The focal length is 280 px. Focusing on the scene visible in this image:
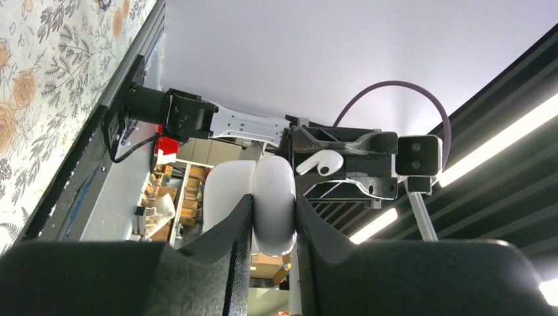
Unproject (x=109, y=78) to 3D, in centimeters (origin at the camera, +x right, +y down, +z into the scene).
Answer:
(-25.3, -12.2, 41.6)

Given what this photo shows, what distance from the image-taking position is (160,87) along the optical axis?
2.747ft

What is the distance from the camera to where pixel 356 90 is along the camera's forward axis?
892 millimetres

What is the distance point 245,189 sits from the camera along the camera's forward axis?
149mm

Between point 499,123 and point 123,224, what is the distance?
2.444m

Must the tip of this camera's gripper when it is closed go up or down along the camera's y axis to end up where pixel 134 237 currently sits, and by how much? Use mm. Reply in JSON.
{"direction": "down", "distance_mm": 220}

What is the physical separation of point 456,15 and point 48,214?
0.907 metres

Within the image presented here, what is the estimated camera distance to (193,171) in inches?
185.04

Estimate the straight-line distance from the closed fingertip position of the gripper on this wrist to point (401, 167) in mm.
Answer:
197

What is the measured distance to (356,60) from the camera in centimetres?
80.4

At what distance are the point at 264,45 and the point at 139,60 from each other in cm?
34.9

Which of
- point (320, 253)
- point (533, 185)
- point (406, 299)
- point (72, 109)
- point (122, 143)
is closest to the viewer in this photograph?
point (406, 299)

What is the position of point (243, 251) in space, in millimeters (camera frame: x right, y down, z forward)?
(-12, 30, 95)

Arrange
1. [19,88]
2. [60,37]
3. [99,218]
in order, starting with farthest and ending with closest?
[99,218]
[60,37]
[19,88]

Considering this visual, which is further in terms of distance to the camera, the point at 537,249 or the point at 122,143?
the point at 537,249

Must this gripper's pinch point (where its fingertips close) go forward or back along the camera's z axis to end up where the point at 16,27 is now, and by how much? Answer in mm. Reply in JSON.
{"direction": "forward", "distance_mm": 57}

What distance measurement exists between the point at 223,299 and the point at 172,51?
838 mm

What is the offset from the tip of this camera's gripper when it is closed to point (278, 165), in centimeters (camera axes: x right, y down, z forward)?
(0.1, -1.6, -0.3)

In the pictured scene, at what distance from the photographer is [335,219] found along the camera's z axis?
3.900 metres

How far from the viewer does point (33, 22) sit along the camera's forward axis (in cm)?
22.5

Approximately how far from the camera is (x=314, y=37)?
747 millimetres

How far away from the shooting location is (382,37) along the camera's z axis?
0.747 metres

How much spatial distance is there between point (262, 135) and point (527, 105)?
2170mm

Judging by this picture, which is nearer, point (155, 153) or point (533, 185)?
point (155, 153)

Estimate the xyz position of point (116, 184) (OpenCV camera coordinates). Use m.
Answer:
(-0.334, 0.048, 0.574)

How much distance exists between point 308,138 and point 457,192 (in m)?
2.592

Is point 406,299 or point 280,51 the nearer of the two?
point 406,299
